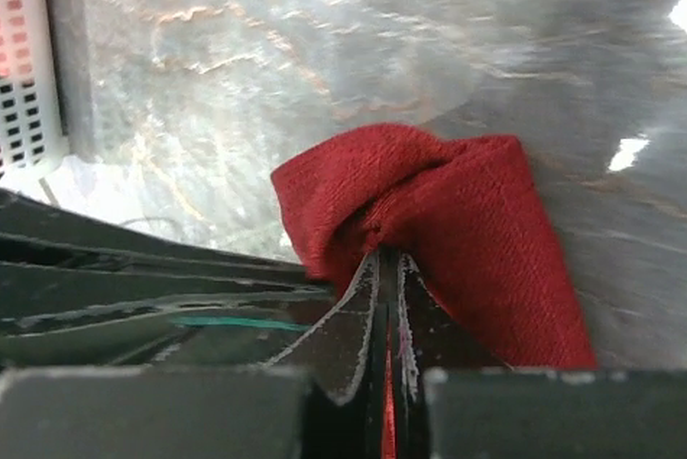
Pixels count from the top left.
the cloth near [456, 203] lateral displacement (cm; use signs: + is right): 1.5
